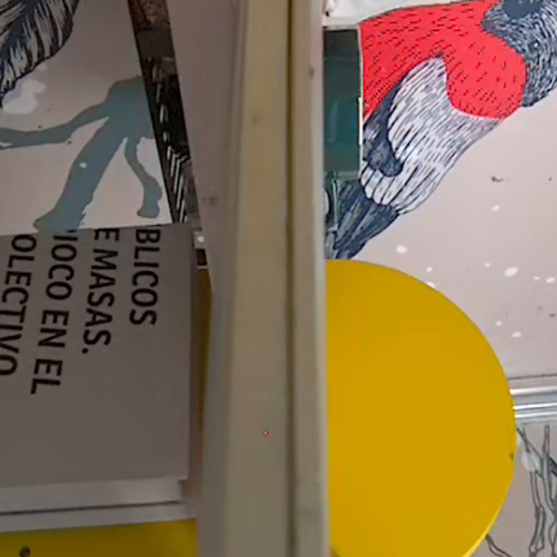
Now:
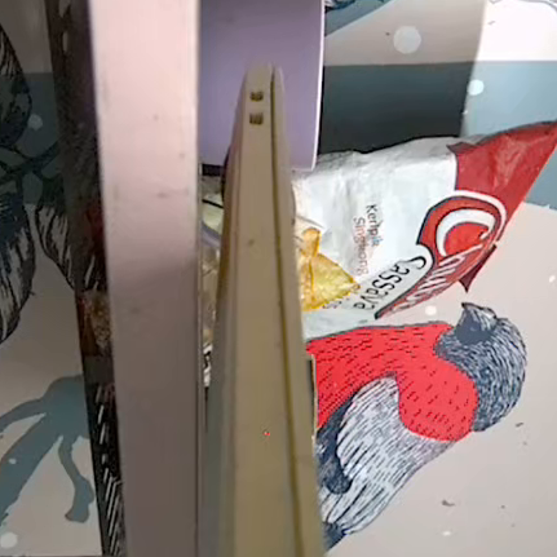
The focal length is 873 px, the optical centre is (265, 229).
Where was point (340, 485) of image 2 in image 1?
[392, 167]
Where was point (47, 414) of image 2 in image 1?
[109, 117]
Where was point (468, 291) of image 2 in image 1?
out of view
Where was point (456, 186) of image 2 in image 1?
out of view
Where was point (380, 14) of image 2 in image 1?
out of view
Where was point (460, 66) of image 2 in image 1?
out of view
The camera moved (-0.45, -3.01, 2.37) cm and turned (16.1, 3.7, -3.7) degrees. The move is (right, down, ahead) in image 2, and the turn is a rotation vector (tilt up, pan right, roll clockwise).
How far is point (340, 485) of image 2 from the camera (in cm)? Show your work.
Same point in image 1: (392, 167)
Lens distortion: small, but non-square pixels can throw off triangulation
Estimated depth: about 72.8 cm
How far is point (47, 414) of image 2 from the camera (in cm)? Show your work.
Same point in image 1: (109, 117)
Lens distortion: small, but non-square pixels can throw off triangulation
Estimated depth: about 69.0 cm
